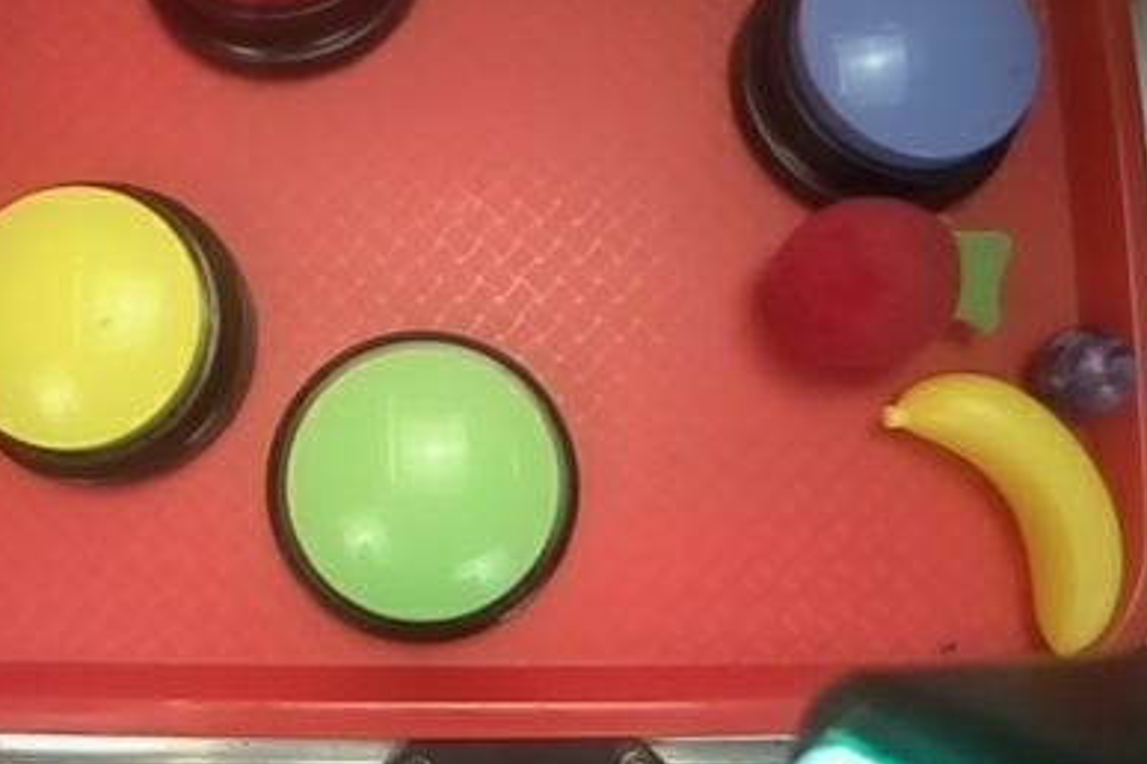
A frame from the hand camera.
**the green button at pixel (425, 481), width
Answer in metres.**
0.080 metres

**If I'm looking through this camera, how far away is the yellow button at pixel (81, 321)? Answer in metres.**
0.249 metres

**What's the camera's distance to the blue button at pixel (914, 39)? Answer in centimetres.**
26.4 centimetres

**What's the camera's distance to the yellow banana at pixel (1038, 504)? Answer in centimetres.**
27.6 centimetres

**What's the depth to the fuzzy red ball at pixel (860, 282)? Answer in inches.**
10.0 inches

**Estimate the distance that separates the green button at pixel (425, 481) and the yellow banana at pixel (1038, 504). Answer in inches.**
7.0 inches

